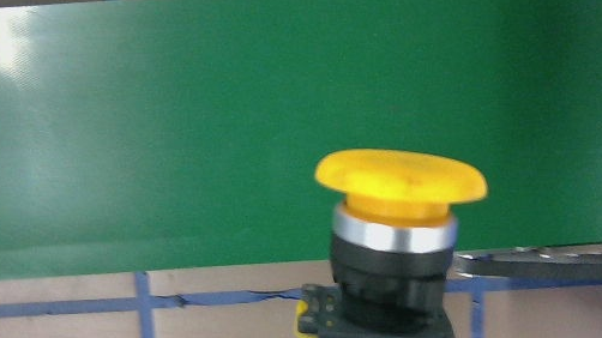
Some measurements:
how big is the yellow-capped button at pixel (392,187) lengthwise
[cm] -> ~4.3 cm
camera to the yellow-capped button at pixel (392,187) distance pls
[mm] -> ~133 mm
